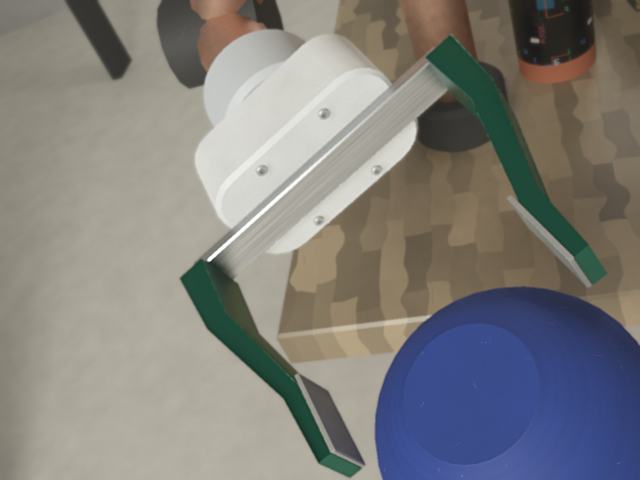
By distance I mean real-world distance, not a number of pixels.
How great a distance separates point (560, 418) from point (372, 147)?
0.486 ft

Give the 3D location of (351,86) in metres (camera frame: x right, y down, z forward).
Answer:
(0.013, -0.061, 0.286)

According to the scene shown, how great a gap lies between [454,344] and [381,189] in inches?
11.74

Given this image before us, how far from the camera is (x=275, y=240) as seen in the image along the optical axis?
1.025ft

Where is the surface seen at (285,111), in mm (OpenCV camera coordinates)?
(-14, -52, 292)

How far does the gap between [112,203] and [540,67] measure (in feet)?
4.962

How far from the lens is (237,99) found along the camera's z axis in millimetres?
316

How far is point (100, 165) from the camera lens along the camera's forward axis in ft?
6.640

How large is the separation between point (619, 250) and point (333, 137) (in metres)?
0.195

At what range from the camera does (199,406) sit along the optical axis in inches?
50.72

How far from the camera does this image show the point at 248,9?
380 millimetres

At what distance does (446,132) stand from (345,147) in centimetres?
21.0

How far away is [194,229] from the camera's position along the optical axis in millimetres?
1667

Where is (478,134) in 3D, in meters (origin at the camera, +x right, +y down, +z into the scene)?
(0.107, -0.072, 0.489)

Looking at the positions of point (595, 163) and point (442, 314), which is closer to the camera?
point (442, 314)

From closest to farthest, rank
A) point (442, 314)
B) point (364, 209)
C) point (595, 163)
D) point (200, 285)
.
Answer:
point (442, 314) < point (200, 285) < point (595, 163) < point (364, 209)

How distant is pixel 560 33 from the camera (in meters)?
0.495

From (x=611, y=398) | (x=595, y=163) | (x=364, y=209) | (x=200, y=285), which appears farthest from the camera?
(x=364, y=209)

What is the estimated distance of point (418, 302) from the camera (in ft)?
1.375

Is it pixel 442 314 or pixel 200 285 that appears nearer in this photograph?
pixel 442 314

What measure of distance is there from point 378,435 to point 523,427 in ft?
0.170

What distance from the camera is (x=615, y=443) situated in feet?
0.611
